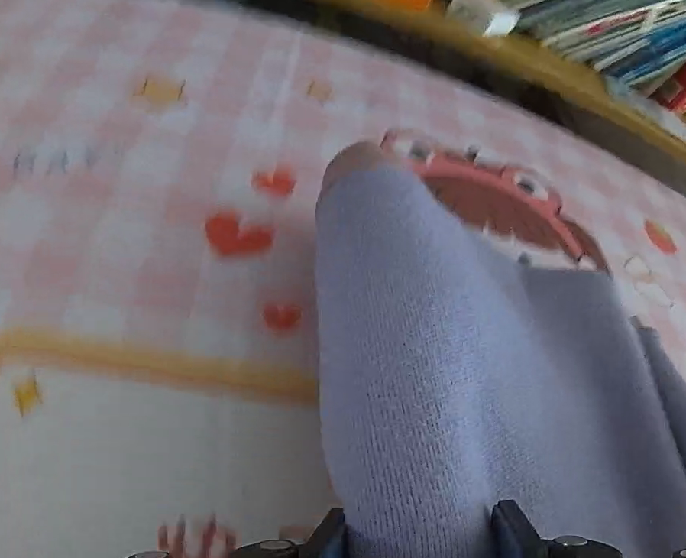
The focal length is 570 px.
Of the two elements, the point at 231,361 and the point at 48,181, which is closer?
the point at 231,361

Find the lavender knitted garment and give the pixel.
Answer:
(463,388)

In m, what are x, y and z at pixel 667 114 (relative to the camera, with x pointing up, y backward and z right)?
(0.195, -0.535, 0.341)

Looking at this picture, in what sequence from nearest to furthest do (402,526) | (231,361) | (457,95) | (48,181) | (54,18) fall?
(402,526) < (231,361) < (48,181) < (54,18) < (457,95)

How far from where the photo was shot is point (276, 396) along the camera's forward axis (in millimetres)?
220

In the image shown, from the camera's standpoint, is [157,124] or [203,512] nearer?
[203,512]

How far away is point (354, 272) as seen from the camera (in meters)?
0.166

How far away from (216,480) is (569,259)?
0.883 ft

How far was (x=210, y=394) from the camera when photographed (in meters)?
0.211

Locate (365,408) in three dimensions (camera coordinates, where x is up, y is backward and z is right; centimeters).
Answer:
(-3.1, -13.5, 0.5)

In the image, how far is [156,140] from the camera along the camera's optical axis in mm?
298

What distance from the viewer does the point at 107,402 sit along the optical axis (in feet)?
0.639

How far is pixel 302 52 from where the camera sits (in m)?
0.416

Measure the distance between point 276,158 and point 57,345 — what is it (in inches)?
6.43

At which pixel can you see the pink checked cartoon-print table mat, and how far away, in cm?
(43, 251), 22.8 cm

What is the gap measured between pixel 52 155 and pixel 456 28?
0.352 m

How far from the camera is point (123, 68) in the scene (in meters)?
0.334

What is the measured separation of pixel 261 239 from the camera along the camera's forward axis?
273 mm

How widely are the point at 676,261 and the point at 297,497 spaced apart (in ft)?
1.262
